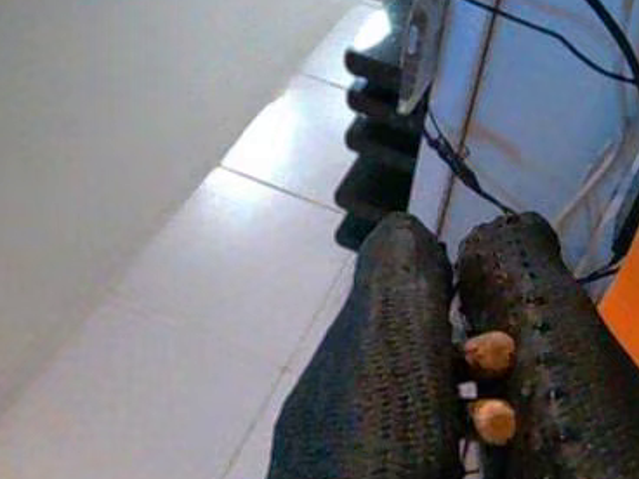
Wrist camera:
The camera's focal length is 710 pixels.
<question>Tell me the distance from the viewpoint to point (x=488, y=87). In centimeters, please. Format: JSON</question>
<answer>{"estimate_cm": 62.5}</answer>
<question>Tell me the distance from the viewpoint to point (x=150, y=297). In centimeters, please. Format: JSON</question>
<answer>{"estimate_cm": 107.5}</answer>
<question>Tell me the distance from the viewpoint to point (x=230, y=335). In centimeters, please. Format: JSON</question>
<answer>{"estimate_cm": 104.3}</answer>
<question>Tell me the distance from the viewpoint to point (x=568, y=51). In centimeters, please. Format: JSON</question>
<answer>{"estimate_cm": 55.7}</answer>
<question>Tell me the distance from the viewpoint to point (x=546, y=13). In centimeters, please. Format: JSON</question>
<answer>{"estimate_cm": 54.0}</answer>
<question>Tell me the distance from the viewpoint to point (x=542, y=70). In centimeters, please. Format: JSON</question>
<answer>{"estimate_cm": 58.6}</answer>
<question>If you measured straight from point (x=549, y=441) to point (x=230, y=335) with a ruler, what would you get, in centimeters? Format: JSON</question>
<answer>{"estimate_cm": 100.1}</answer>
